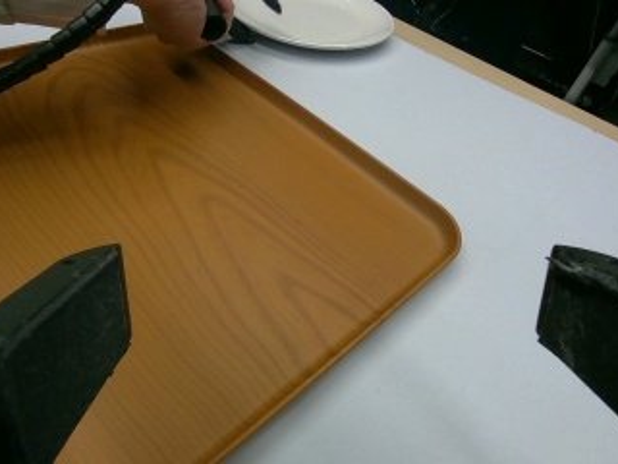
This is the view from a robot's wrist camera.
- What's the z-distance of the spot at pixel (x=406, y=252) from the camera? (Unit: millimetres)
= 273
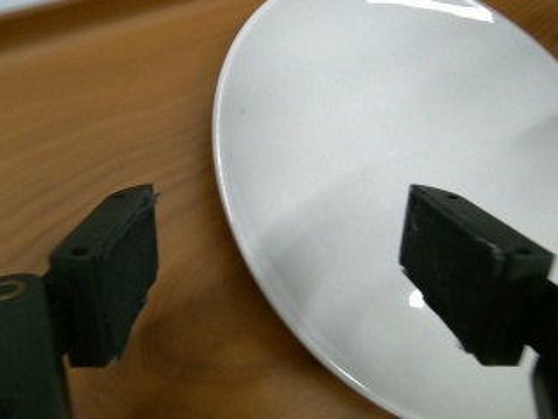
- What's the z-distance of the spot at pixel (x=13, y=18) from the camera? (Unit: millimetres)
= 129
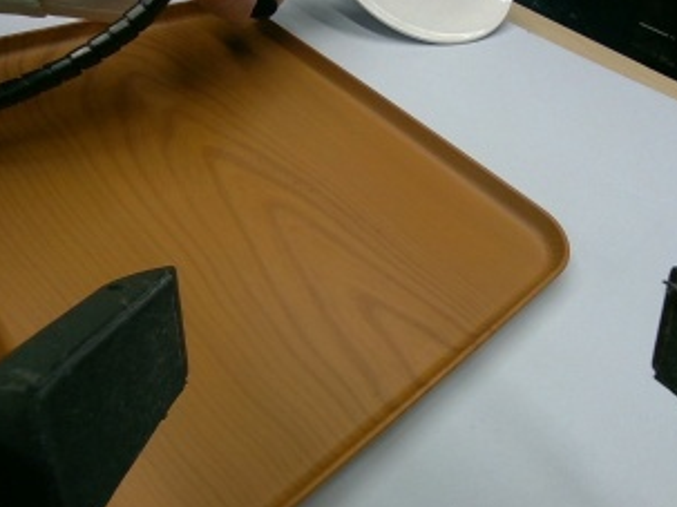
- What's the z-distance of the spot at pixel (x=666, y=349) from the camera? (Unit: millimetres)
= 83
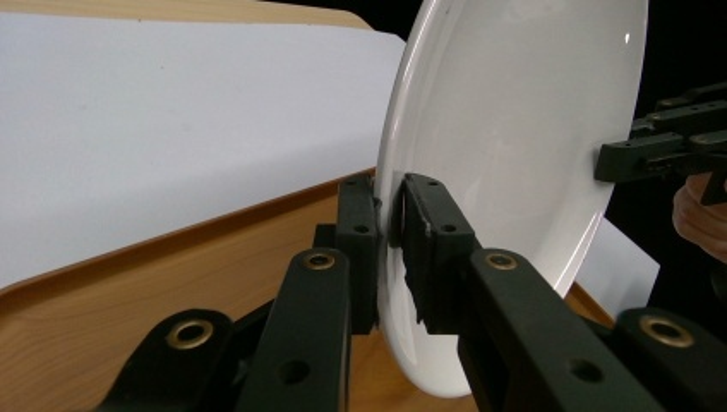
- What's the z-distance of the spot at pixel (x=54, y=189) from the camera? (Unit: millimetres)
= 202
